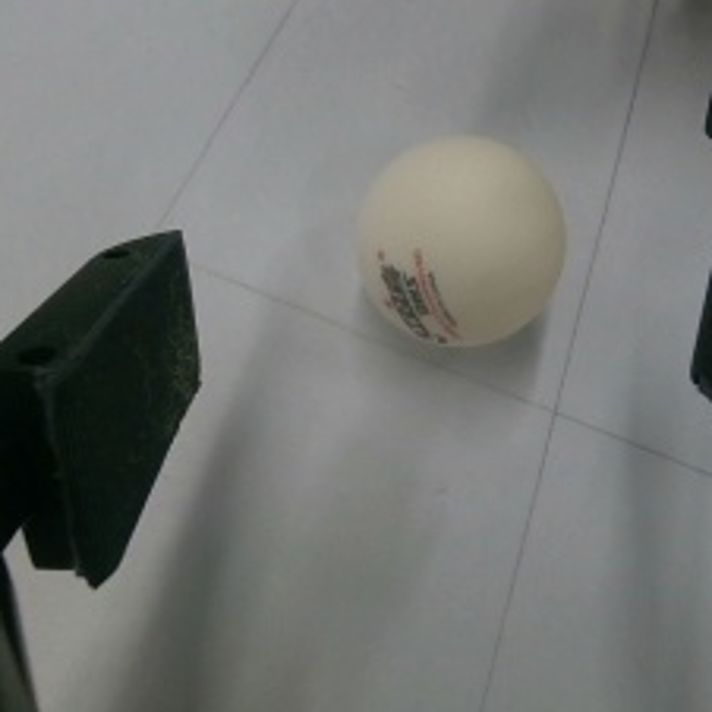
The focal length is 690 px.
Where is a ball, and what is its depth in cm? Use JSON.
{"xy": [461, 241], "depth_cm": 11.5}
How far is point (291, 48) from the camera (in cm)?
17.1
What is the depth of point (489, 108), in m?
0.177
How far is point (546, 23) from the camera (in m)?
0.194
